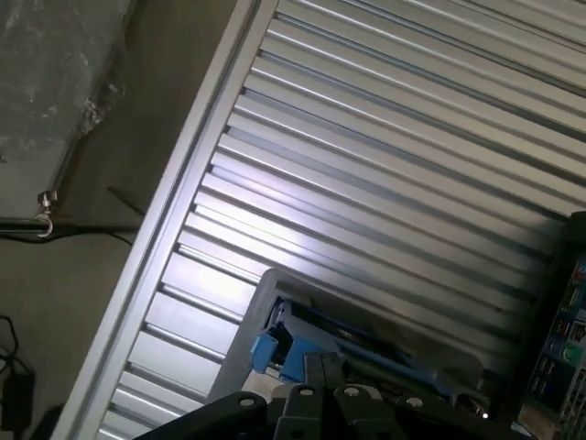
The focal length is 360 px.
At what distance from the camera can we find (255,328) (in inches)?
12.67

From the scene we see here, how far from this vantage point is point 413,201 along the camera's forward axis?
1.084 feet

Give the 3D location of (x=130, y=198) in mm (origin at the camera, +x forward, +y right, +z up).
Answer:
(1174, -529, 84)

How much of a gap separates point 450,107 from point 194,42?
1.105 metres

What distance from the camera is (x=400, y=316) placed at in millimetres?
326

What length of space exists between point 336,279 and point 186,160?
178mm

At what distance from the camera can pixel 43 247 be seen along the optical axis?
118.3cm

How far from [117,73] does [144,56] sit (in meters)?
0.151

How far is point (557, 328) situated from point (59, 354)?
1.354 metres

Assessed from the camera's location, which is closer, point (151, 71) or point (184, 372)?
point (184, 372)

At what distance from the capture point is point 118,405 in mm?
330

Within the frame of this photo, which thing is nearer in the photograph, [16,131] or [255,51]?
[255,51]

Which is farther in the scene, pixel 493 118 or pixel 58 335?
pixel 58 335

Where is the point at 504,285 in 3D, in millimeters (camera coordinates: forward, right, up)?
(326, 193, -56)

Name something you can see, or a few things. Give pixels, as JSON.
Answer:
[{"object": "disk", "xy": [366, 353]}]

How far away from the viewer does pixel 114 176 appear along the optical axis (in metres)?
1.181

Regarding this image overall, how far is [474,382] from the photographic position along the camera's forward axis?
1.038ft

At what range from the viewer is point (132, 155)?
1182 millimetres
